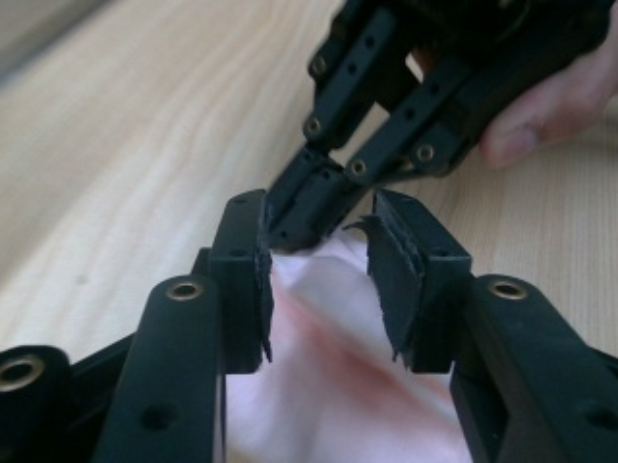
Ranking the spot at (396,145) and the spot at (37,178) by depth, the farther comes out as the spot at (37,178).
The depth of the spot at (300,228) is 150mm.
From where the picture was taken, the spot at (37,311) is about 152mm away.
The distance between the lens and the spot at (418,174) is 141mm.
The depth of the spot at (393,105) is 171mm.
The distance between the lens and the spot at (437,294) is 72mm.
As the crow flies, the spot at (396,145) to the spot at (393,105) is 42mm.
